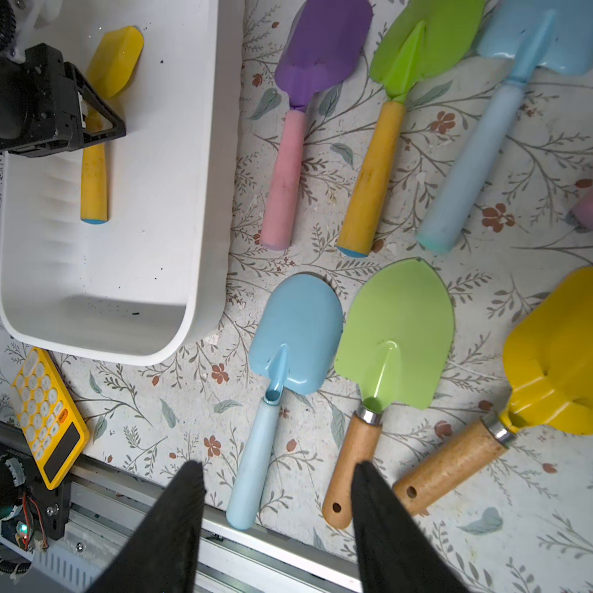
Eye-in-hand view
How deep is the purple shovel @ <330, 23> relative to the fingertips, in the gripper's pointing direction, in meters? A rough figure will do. 0.26 m
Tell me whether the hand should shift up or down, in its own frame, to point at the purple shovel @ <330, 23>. up
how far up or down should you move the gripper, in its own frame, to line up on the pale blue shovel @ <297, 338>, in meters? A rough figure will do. 0.06 m down
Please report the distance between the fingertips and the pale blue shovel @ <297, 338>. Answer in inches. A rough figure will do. 7 in
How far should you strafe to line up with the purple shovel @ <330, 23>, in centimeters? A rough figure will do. 4 cm right
